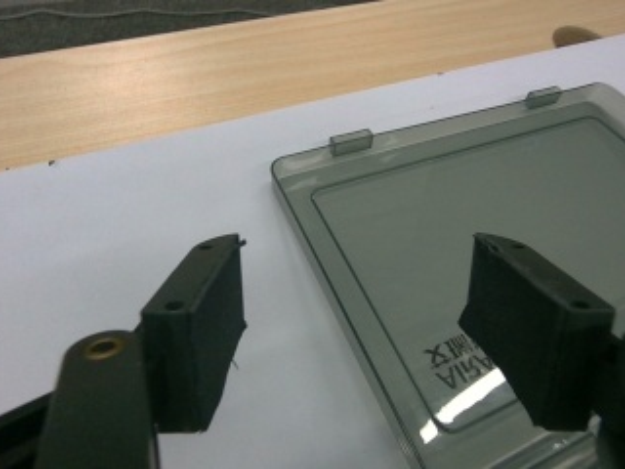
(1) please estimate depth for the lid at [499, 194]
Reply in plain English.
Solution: From the look of it, the lid at [499, 194] is 19.5 centimetres from the camera.
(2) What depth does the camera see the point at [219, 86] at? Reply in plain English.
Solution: The z-distance from the camera to the point at [219, 86] is 23.6 centimetres.
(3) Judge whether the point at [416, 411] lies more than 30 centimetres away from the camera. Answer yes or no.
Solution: no
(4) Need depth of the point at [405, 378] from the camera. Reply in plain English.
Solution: From the viewpoint of this photo, the point at [405, 378] is 15.1 centimetres away.
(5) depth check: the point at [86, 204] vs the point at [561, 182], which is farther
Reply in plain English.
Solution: Of the point at [86, 204] and the point at [561, 182], the camera is farther from the point at [561, 182].
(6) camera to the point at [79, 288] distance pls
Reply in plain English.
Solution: In camera coordinates, the point at [79, 288] has a depth of 15.6 centimetres.
